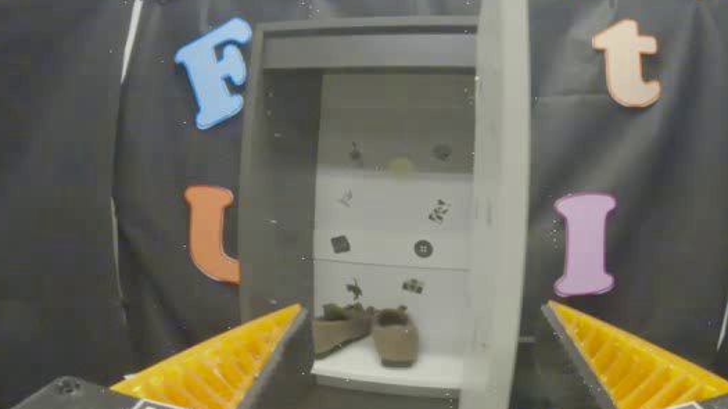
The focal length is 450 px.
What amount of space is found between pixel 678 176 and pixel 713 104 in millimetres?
256

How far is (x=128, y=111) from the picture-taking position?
1302mm

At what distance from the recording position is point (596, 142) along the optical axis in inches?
41.29

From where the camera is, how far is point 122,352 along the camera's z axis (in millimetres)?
1287

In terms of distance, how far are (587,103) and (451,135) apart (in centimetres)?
43.8

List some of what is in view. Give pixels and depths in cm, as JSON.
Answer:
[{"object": "grey shoe cabinet", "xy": [279, 186], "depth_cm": 80.0}]

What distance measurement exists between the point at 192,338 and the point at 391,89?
1.023m

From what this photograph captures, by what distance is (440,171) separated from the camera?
0.913 metres

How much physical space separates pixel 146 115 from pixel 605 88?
135.3 centimetres

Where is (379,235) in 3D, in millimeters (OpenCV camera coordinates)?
(31, 73, 945)

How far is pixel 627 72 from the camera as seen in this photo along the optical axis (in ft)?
3.285

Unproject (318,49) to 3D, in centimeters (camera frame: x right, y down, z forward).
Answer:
(-7.7, -27.5, 67.0)

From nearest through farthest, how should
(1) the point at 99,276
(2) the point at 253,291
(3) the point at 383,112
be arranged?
(2) the point at 253,291 → (3) the point at 383,112 → (1) the point at 99,276

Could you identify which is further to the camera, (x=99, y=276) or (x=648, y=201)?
(x=99, y=276)

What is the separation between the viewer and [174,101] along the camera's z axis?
4.275 feet

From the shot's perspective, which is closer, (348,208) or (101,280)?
(348,208)

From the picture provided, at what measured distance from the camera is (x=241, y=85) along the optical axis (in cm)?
124.3

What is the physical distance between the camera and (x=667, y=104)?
3.208 ft
